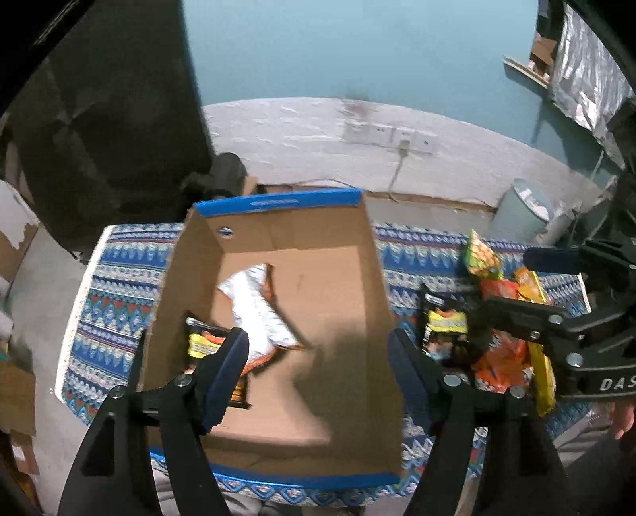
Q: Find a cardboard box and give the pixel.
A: (278, 201)
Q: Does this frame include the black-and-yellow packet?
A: yes
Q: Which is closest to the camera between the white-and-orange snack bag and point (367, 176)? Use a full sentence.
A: In this photo, of the white-and-orange snack bag and point (367, 176), the one closer to the camera is the white-and-orange snack bag.
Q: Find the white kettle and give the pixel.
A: I can't see the white kettle here.
